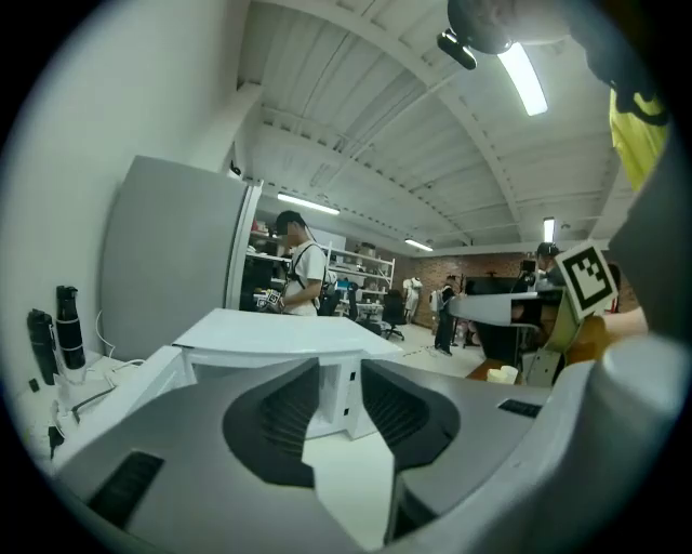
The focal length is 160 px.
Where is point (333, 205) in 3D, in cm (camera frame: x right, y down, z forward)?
(-31.4, -172.7, 372.9)

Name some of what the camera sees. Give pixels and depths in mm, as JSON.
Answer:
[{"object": "person", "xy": [297, 259], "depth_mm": 1174}]

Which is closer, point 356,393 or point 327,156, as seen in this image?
point 356,393

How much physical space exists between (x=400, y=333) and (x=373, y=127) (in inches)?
158.43

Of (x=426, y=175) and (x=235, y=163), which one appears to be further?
(x=426, y=175)

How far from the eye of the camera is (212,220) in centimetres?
47.2

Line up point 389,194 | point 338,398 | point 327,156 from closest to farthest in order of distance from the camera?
point 338,398
point 327,156
point 389,194

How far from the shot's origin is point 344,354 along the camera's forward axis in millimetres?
313

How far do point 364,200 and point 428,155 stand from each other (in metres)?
1.725

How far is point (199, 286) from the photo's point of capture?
0.461 metres

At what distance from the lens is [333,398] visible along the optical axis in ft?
1.048

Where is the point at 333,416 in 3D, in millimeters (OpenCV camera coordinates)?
(-30, 322, 309)

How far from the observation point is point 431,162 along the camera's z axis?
1.846 meters

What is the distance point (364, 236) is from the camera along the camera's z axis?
4.617 metres

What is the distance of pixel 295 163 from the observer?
7.550 ft

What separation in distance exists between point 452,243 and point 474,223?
157.6 cm

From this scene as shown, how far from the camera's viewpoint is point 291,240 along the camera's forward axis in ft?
3.938

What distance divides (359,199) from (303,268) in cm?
275.6
